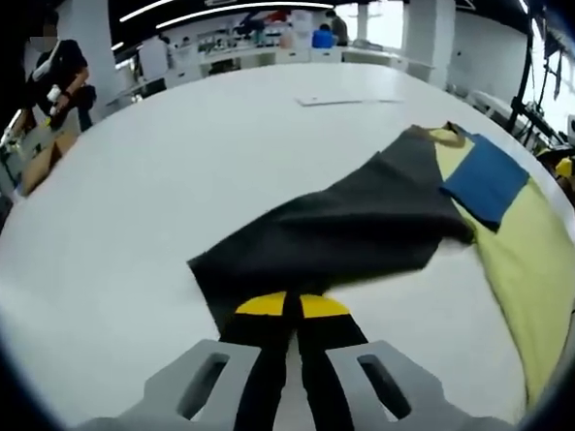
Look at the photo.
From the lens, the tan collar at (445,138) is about 9.9 inches away.
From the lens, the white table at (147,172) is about 9.6 inches away.
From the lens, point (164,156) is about 10.5 inches away.
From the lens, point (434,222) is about 5.4 inches away.
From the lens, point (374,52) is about 75.9 inches away.
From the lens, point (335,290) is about 5.2 inches away.
